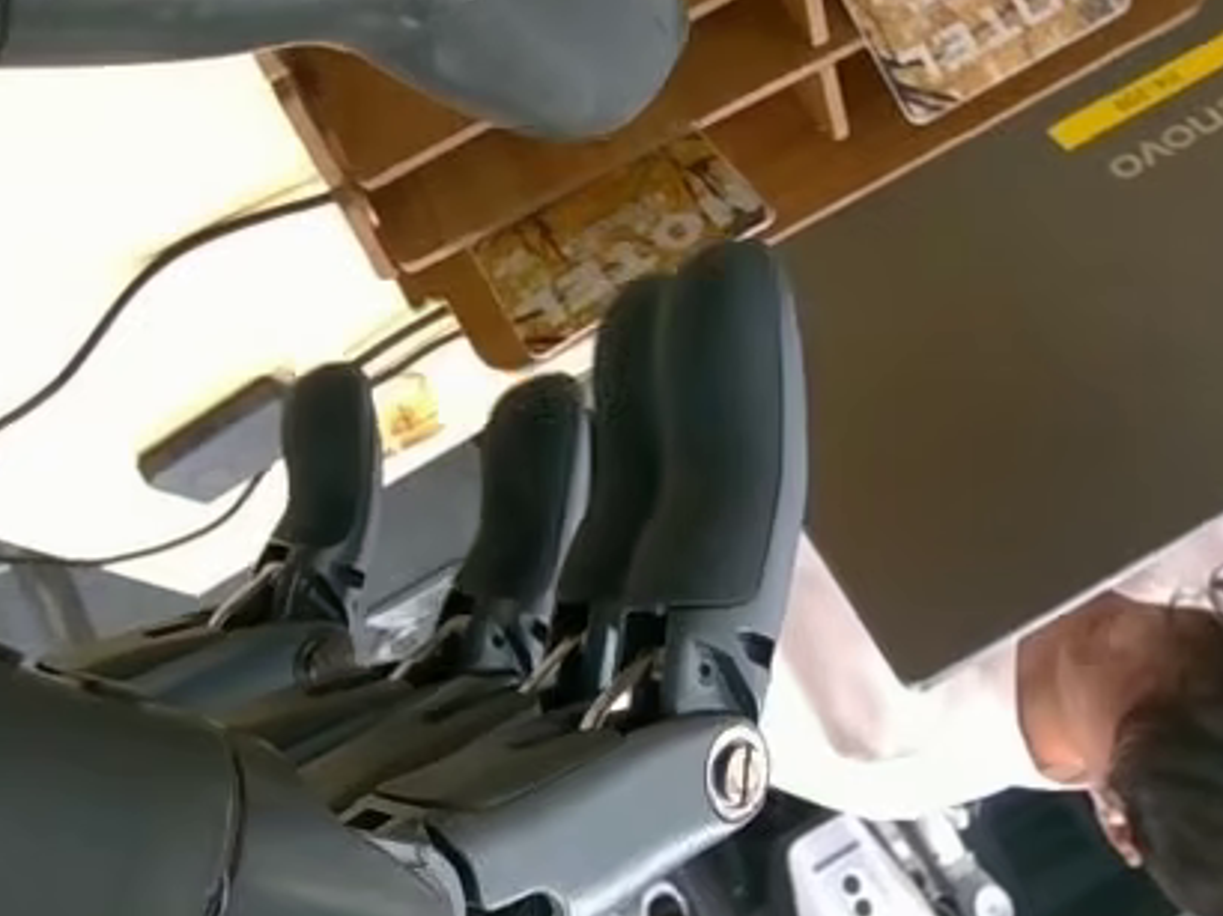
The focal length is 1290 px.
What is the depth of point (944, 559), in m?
0.369
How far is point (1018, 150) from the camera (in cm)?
43.2
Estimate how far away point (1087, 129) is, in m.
0.429
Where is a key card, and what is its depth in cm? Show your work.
Pixel: (615, 243)
Endpoints: (501, 305), (732, 168)
Apparent size = √((732 − 501)² + (305 − 168)²) = 269 px
Actual size ≈ 5.4 cm
Depth = focal length × actual size / apparent size = 1290 × 5.4 / 269 = 25.9 cm
